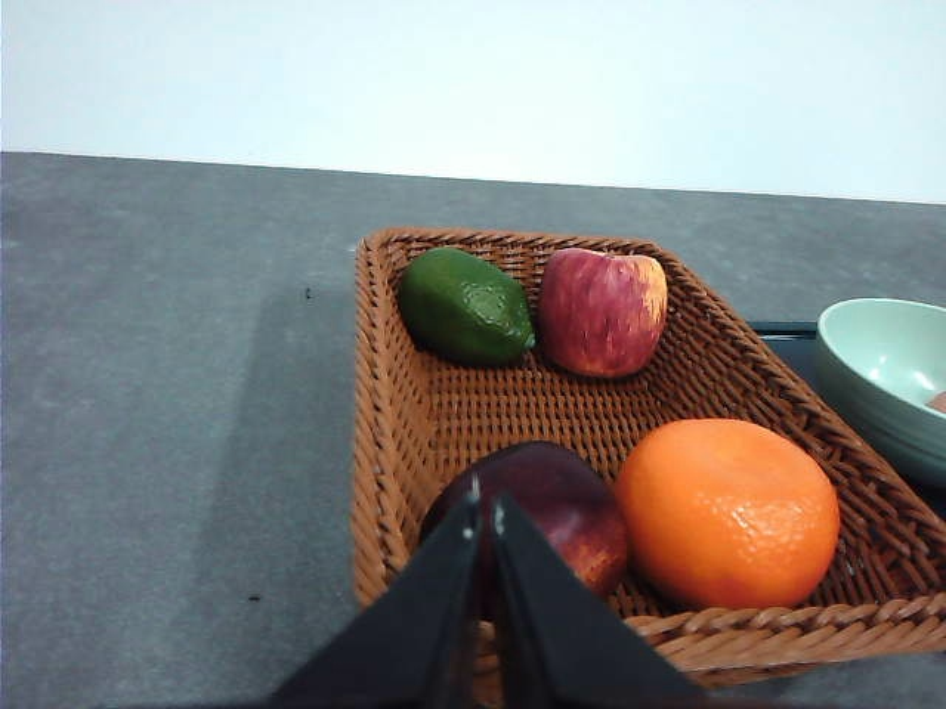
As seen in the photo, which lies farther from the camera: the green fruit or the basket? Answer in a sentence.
Checking the green fruit against the basket, the farther from the camera turns out to be the green fruit.

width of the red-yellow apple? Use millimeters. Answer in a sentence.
To grasp the red-yellow apple, the gripper must open about 67 millimeters.

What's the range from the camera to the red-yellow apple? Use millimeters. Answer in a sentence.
In camera coordinates, the red-yellow apple has a depth of 341 millimeters.

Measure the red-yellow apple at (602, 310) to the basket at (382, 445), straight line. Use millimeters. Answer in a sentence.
The segment joining the red-yellow apple and the basket has a length of 157 millimeters.

